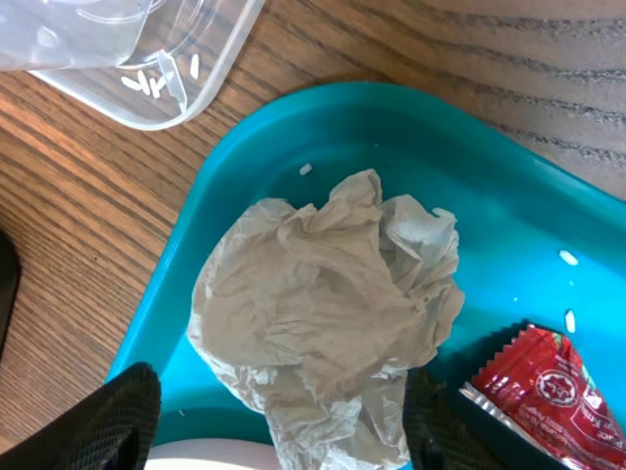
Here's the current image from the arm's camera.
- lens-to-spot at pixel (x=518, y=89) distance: 11.0 centimeters
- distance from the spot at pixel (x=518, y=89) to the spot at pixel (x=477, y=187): 2.6 centimeters
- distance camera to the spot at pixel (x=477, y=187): 11.3 centimeters
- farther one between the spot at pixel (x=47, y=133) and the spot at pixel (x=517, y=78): the spot at pixel (x=47, y=133)
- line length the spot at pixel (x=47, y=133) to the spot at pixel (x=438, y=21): 13.0 centimeters
